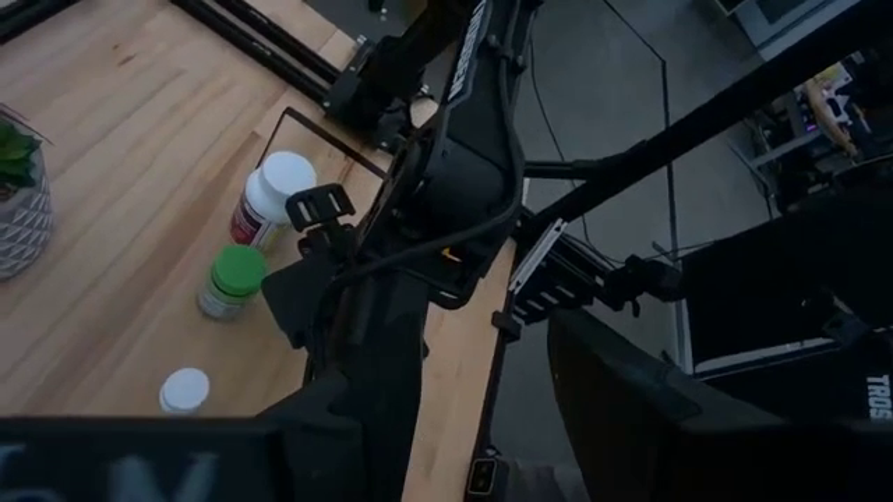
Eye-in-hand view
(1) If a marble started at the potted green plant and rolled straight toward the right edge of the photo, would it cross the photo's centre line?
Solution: yes
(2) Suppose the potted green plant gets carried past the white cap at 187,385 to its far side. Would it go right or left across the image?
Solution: right
